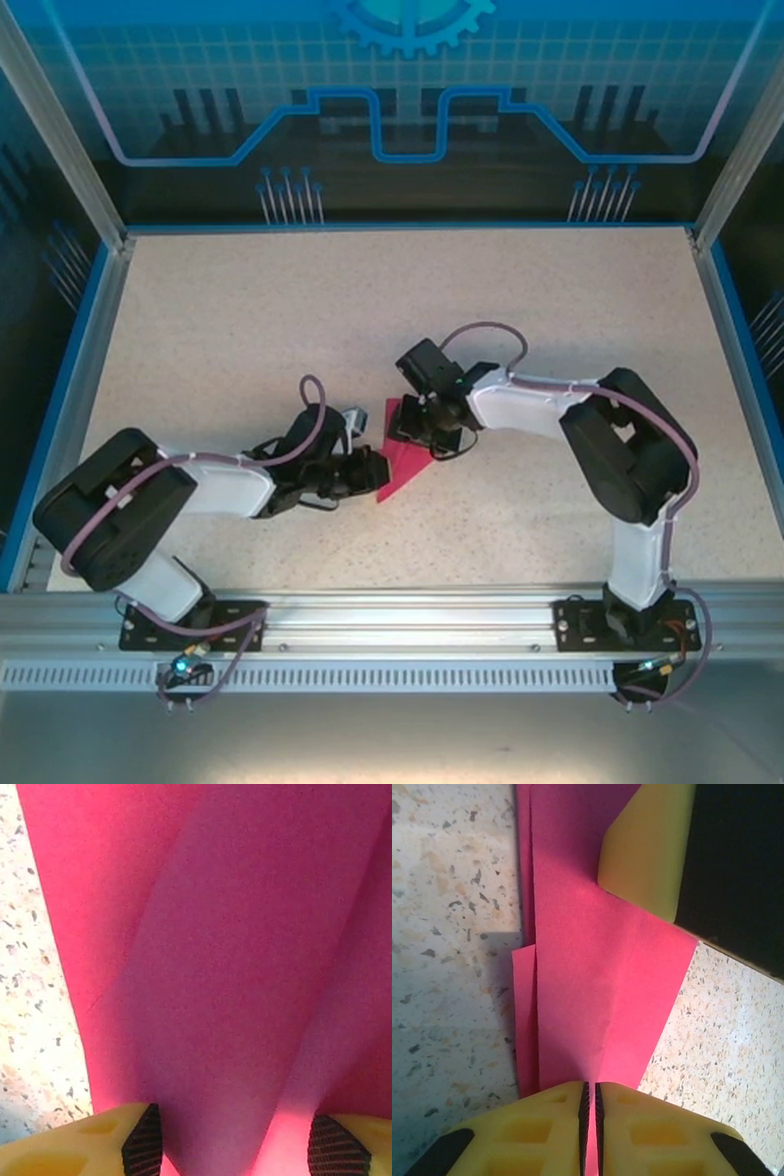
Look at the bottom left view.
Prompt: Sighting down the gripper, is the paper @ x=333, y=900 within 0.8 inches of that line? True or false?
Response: false

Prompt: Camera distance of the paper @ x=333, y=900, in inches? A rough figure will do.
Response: Somewhere near 3 inches.

